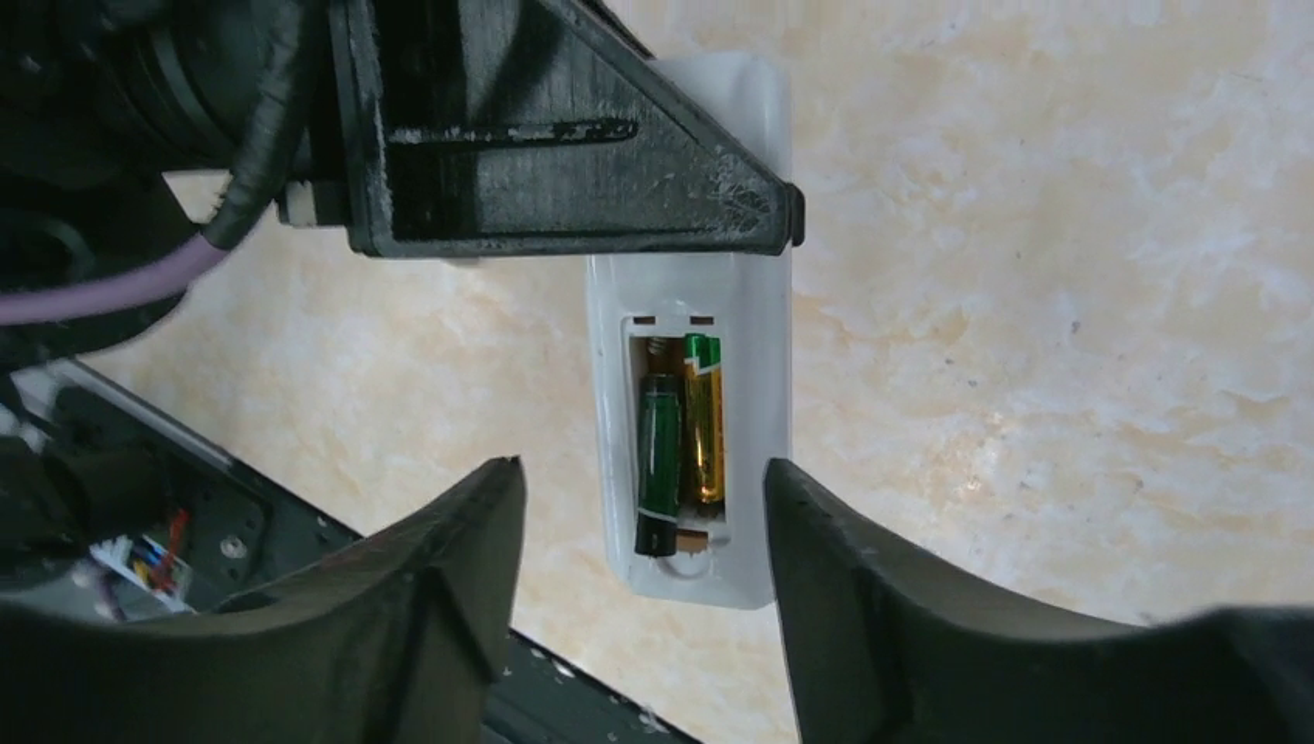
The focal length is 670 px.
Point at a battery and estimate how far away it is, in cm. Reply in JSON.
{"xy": [659, 388], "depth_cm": 15.5}
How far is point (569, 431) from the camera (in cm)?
39.7
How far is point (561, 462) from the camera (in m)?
0.400
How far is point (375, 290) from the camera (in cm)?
41.9
